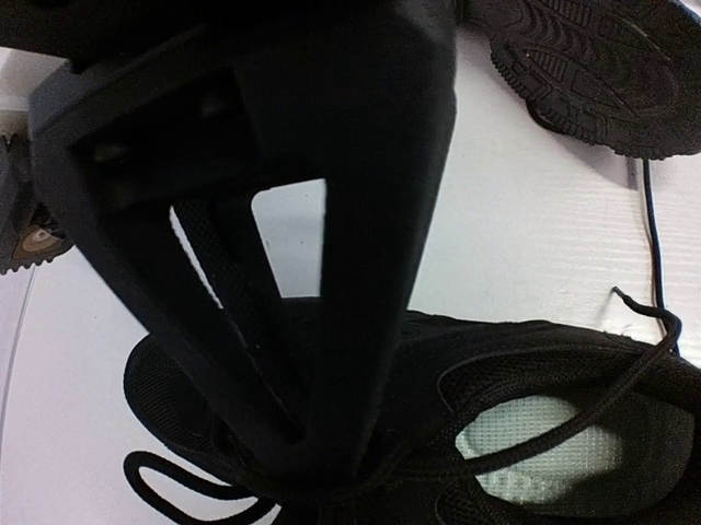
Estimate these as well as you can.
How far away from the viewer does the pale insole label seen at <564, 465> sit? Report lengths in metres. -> ~0.104 metres
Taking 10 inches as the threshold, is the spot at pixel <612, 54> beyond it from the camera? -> no
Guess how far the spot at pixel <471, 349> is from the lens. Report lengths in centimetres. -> ~10.1 centimetres
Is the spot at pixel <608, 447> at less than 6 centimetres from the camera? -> no
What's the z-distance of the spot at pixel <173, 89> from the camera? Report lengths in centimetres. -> ~3.9 centimetres
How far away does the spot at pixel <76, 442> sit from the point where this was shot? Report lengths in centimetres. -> ~24.0 centimetres
